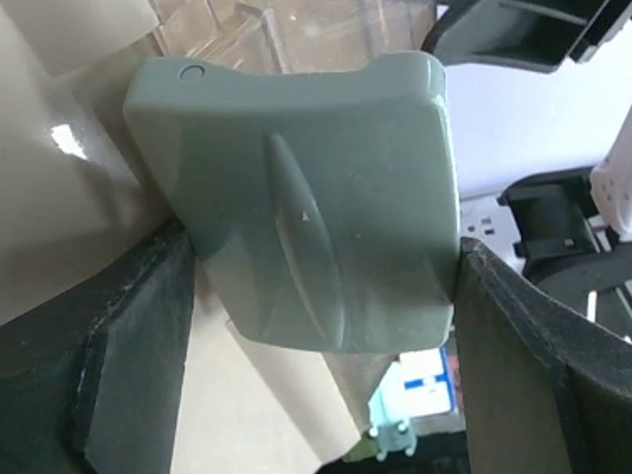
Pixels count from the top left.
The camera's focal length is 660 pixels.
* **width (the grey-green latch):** 0.052 m
